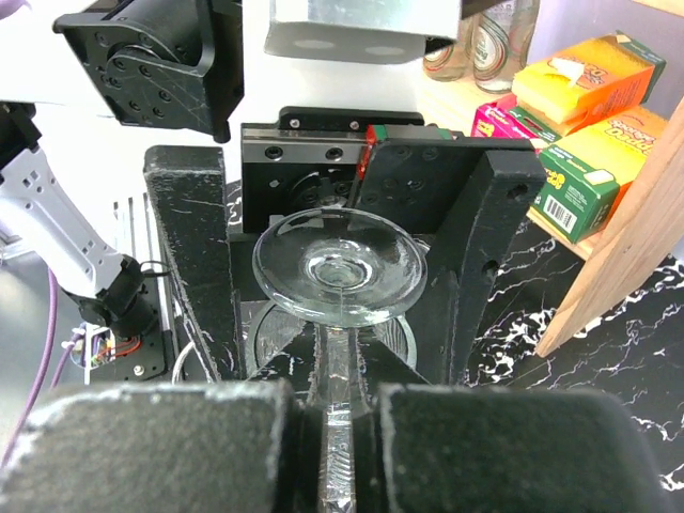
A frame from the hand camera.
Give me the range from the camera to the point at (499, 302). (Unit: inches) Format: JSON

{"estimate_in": 23.9}

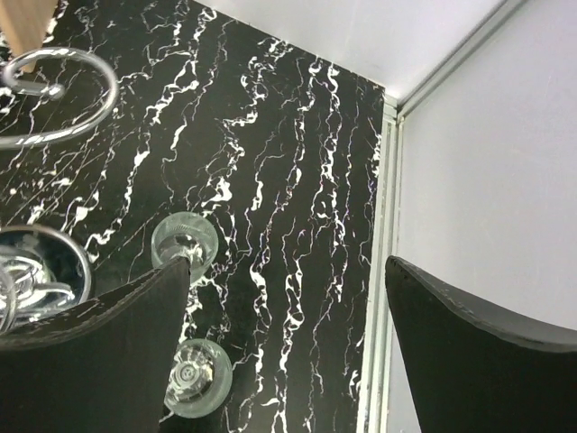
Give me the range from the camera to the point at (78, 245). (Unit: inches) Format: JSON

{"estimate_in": 17.0}

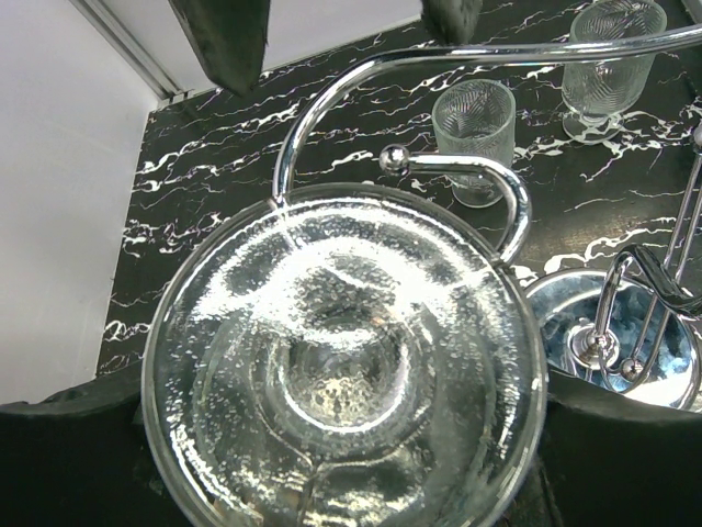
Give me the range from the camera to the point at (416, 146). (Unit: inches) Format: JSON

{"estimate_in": 19.7}

